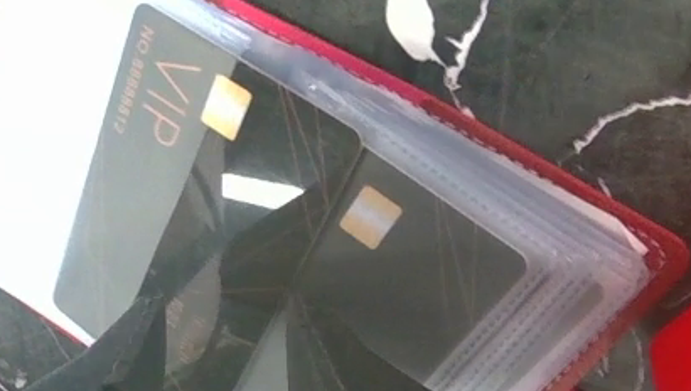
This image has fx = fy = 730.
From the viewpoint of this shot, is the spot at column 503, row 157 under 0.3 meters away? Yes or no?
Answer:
Yes.
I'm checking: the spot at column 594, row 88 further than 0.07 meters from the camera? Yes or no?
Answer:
Yes.
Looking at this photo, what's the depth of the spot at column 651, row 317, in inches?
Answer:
6.1 inches.
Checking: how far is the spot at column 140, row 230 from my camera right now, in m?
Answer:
0.161 meters.
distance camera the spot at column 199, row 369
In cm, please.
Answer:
16.7 centimeters.
